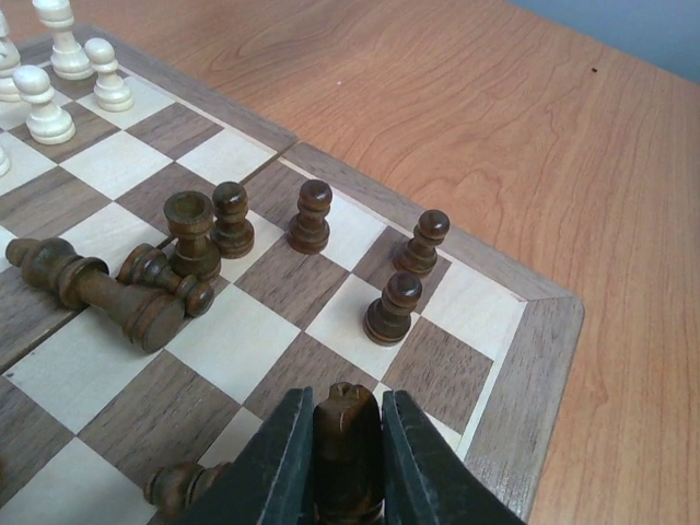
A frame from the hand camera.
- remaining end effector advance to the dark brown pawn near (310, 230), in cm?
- Estimated 7.3 centimeters.
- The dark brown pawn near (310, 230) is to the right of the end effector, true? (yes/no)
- No
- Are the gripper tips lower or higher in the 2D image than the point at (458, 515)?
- The gripper tips are higher in the 2D image.
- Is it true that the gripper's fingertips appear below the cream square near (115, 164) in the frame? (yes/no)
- Yes.
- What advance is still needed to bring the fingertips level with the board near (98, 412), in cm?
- Approximately 1.5 centimeters.
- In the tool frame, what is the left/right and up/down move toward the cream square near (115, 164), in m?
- It's 0.094 meters to the left and 0.036 meters up.
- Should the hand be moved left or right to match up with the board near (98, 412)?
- The answer is left.
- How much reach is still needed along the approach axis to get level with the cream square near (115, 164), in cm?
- Roughly 9.8 centimeters.
